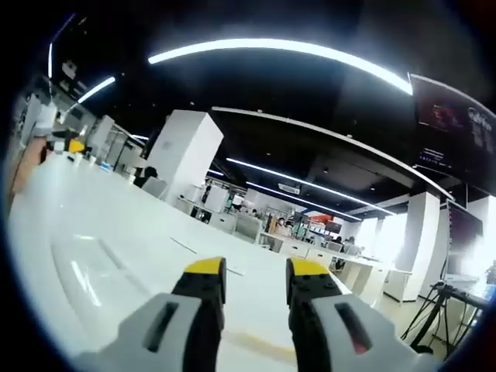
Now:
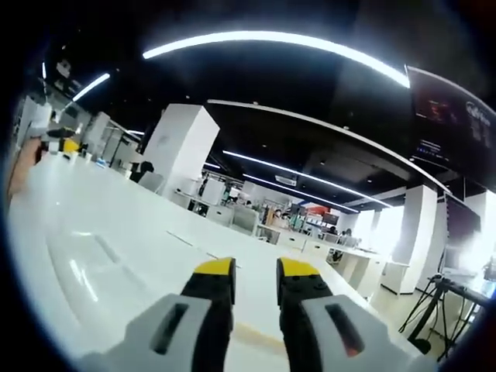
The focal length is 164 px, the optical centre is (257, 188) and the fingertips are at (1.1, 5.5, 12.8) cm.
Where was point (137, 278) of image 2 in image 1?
[140, 283]
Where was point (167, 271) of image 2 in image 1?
[169, 277]
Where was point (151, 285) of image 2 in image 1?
[154, 291]
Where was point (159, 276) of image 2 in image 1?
[162, 281]
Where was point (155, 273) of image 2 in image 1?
[158, 278]
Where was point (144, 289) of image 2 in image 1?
[147, 294]
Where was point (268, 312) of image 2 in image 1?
[270, 318]
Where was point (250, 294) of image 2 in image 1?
[253, 300]
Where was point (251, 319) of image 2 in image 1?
[252, 325]
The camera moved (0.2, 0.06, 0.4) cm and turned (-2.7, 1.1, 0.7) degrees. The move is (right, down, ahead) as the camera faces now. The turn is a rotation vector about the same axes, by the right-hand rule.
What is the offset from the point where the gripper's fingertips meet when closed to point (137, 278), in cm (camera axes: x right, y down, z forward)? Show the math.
Match in image 1: (140, 283)
Lens distortion: too large to triangulate
Depth by eye: about 19.3 cm
Right of the camera: about -20.6 cm
Down from the camera: about 15.5 cm
Offset = (right, down, depth) - fingertips = (-20.6, 15.5, 19.3) - (1.1, 5.5, 12.8) = (-21.7, 10.0, 6.5) cm
Would closing now pinch that exact spot? no
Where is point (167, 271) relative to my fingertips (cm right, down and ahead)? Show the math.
Match in image 1: (169, 277)
Lens distortion: too large to triangulate
Depth by eye: about 26.9 cm
Right of the camera: about -18.6 cm
Down from the camera: about 17.2 cm
Offset = (right, down, depth) - fingertips = (-18.6, 17.2, 26.9) - (1.1, 5.5, 12.8) = (-19.7, 11.7, 14.1) cm
Would closing now pinch that exact spot? no
